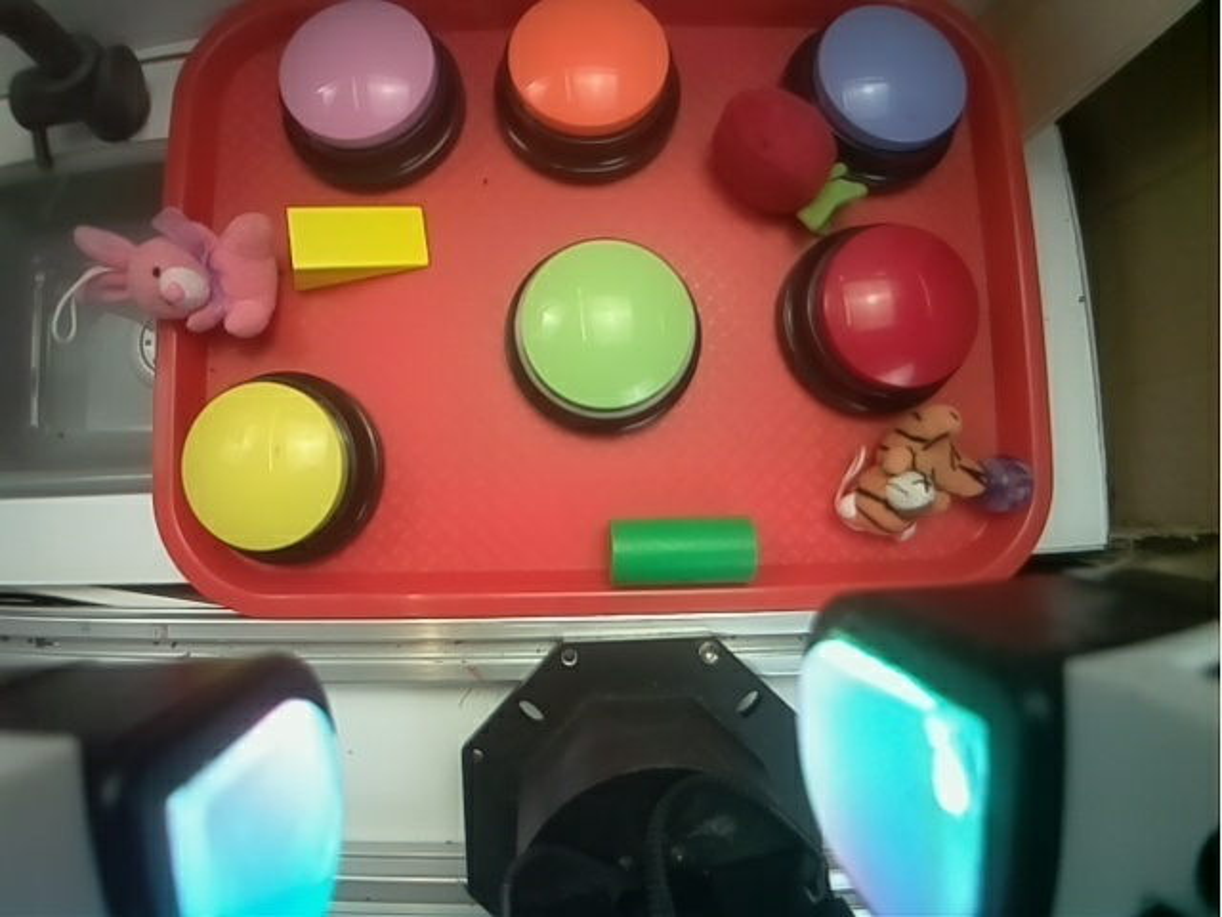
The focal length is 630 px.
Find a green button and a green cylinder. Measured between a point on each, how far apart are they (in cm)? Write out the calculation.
Green button: pixel (604, 333), depth ~ 26.0 cm
Green cylinder: pixel (684, 553), depth ~ 26.2 cm
Difference in the image plane ~ 9.7 cm
Depth difference = 26.2 - 26.0 = 0.2 cm
Straight-line distance = sqrt(difference in the image plane**2 + depth difference**2) = sqrt(9.7**2 + 0.2**2) = 9.7 cm
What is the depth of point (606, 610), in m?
0.276
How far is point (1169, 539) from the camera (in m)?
0.284
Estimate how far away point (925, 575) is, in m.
0.284
